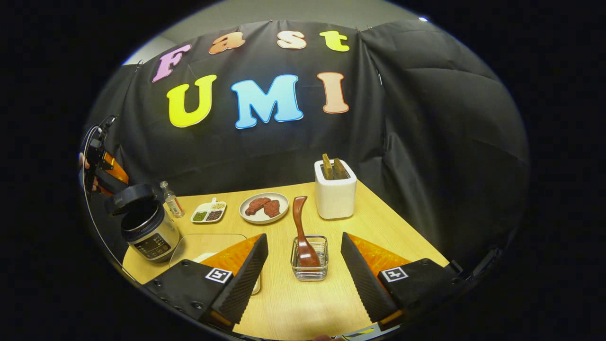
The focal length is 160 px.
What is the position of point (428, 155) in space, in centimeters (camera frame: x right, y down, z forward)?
(67.2, -11.7, 59.3)

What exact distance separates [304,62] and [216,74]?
1.756ft

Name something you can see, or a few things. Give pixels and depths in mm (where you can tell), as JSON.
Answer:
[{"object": "white toaster", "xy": [335, 192], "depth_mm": 455}, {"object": "small divided tray", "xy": [208, 211], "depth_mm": 561}, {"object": "little bottle", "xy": [171, 199]}, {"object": "rice cooker", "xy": [149, 232]}, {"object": "wire chopstick holder", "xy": [310, 272]}, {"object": "clear rice container", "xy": [203, 246]}]

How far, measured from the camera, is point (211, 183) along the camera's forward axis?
0.780 m

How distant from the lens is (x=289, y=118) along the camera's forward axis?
78.8 cm

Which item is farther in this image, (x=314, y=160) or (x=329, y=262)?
(x=314, y=160)

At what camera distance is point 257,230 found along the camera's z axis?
1.563 ft

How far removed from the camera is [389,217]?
46.1 centimetres

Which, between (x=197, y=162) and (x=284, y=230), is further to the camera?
(x=197, y=162)

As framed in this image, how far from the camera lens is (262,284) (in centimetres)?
26.3

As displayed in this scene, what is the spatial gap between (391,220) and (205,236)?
67.6 centimetres

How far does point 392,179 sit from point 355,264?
917mm

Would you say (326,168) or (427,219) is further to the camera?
(427,219)

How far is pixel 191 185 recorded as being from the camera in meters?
0.742

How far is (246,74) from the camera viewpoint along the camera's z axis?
0.624 metres

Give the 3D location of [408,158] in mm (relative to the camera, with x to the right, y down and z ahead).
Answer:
(638, -109, 750)

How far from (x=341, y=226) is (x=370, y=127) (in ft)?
2.513

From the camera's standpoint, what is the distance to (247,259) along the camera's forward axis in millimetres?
89
